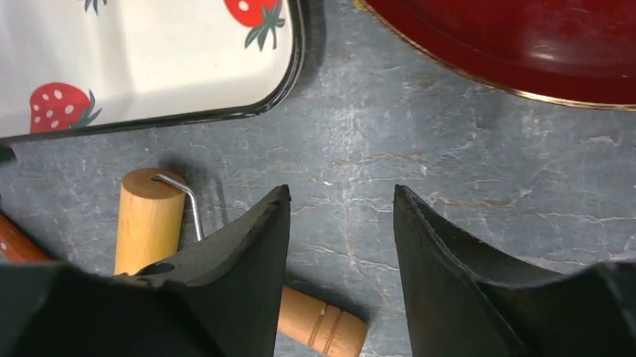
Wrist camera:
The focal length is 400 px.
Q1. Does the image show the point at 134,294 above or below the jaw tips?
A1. below

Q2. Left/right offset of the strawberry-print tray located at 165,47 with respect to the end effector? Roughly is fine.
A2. left 11 cm

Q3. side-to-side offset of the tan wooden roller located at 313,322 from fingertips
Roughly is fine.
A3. left 2 cm

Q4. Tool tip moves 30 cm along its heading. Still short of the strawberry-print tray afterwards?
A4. nope

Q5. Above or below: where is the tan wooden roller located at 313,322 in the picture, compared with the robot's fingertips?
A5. below

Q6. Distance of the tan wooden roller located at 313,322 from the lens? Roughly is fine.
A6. approx. 24 cm

